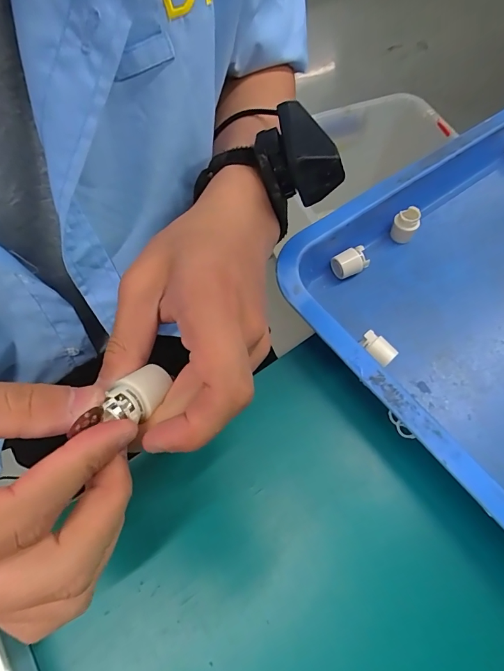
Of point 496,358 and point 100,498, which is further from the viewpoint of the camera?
point 496,358

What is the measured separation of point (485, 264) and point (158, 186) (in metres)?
0.291

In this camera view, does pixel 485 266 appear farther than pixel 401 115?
No

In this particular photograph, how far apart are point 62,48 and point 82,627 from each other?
29.0 centimetres

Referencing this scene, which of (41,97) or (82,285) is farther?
(82,285)

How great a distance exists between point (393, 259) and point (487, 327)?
0.312ft

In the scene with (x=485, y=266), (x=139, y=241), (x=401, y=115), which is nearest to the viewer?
(x=139, y=241)

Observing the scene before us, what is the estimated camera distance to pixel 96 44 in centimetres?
16.7

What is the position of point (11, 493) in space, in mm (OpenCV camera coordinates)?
(-73, 48, 118)

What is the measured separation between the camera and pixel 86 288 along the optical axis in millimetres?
273

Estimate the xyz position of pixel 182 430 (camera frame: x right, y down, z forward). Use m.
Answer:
(-0.026, 0.035, 0.143)

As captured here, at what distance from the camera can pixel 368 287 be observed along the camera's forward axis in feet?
1.096

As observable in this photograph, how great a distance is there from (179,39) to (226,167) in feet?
0.214

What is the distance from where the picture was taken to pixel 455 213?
382 mm

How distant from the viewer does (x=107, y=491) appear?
14.4 cm

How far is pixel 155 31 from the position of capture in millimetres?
196

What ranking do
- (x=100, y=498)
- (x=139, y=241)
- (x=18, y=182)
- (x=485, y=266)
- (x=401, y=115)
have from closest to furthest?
1. (x=100, y=498)
2. (x=18, y=182)
3. (x=139, y=241)
4. (x=485, y=266)
5. (x=401, y=115)

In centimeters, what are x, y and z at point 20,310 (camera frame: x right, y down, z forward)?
(-17.5, -1.9, 29.2)

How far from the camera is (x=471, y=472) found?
22.3 centimetres

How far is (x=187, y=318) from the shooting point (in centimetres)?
15.2

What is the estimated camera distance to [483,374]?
284mm

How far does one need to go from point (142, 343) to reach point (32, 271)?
0.400ft

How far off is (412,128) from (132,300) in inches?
45.47
